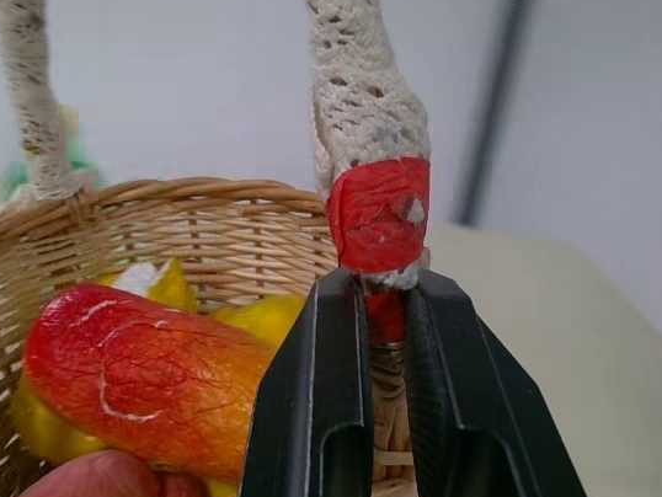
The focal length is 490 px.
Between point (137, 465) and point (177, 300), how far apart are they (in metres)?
0.089

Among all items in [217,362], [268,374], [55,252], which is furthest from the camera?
[55,252]

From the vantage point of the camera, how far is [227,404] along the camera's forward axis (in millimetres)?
147

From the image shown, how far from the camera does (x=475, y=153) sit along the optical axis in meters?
0.746

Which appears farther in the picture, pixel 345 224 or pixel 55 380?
pixel 55 380

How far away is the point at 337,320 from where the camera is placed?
2.86 inches

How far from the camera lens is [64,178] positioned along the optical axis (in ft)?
0.735

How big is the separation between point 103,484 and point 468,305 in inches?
5.33

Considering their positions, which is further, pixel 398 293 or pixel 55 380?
pixel 55 380

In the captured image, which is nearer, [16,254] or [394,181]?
[394,181]

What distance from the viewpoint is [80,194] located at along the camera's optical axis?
0.739ft

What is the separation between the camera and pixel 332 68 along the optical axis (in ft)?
0.267

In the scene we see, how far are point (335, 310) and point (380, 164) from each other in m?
0.024

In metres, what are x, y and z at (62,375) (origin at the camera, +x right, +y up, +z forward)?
(-0.092, -0.044, 0.164)

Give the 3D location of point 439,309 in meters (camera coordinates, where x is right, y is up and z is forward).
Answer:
(0.017, -0.010, 0.076)

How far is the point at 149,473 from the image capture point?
6.34 inches

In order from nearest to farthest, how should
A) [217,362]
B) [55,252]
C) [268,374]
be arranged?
[268,374], [217,362], [55,252]

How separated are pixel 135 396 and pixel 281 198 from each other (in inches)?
5.17

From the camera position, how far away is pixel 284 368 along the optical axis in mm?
66

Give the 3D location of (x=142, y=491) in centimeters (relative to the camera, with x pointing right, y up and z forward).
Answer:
(-6.1, -7.9, 15.4)

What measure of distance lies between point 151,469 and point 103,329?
2.02 inches

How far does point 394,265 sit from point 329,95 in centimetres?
3.0

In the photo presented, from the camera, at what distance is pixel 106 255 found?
0.237 meters
